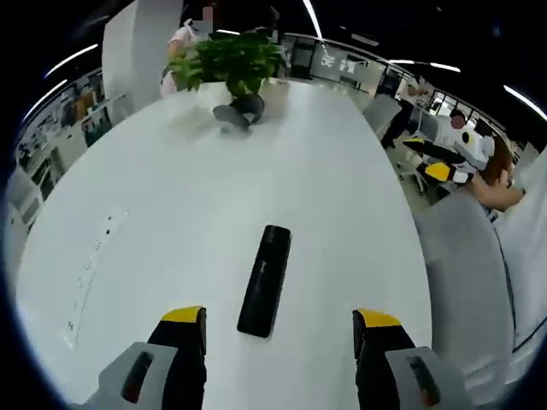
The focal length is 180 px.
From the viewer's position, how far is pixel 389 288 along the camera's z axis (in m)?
0.235

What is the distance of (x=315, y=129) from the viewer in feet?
1.709

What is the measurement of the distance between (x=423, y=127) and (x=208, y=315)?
2.552m

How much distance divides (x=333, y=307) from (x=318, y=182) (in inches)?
9.39

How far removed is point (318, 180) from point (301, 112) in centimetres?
41.9

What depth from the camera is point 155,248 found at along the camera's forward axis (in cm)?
22.0

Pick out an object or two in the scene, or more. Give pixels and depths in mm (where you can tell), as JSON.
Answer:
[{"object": "potted plant", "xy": [229, 61]}, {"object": "remote control", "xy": [265, 279], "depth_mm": 211}]

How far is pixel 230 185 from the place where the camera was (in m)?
0.316

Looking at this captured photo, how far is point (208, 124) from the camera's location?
0.465 m

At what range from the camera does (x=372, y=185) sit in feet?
1.258

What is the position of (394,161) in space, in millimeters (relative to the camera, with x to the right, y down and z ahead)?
(1580, -814, 2116)

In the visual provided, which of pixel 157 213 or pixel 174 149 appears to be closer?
pixel 157 213

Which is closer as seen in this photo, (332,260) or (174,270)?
(174,270)

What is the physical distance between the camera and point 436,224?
28.6cm

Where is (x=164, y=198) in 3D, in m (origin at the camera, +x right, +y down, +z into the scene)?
(-0.215, -0.038, 0.277)

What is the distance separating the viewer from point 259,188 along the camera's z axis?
0.321 m

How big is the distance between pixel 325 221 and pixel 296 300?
0.140m

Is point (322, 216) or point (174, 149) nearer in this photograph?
point (322, 216)
